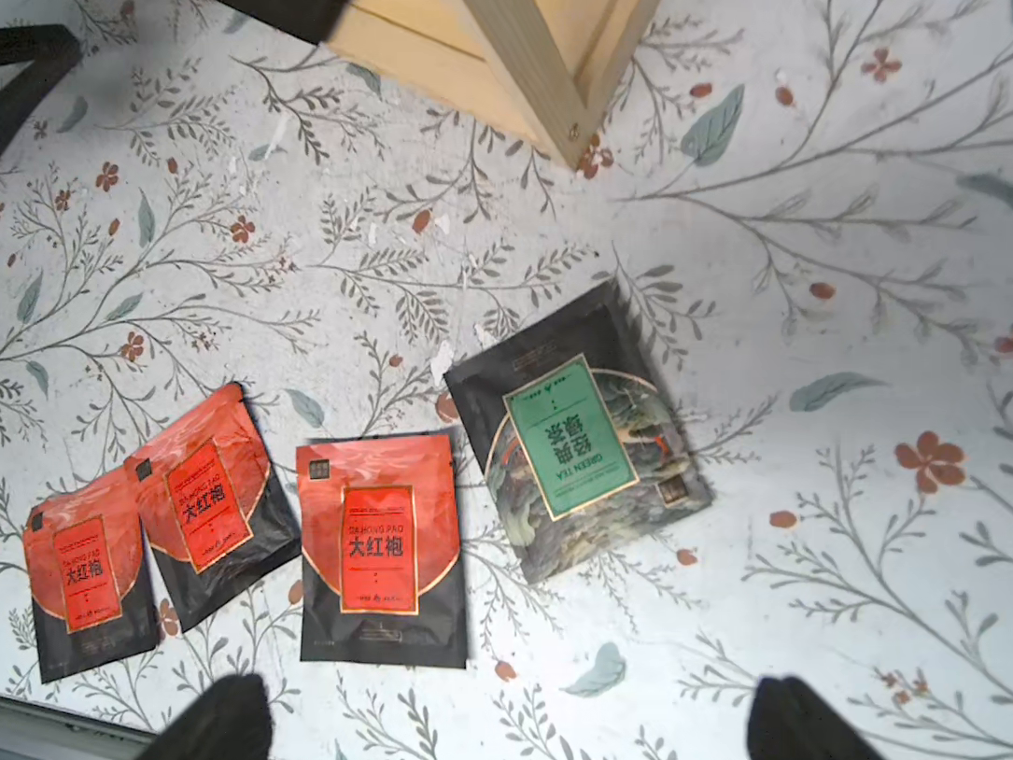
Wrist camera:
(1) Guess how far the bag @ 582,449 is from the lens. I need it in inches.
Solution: ~9.8in
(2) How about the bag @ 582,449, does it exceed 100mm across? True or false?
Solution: false
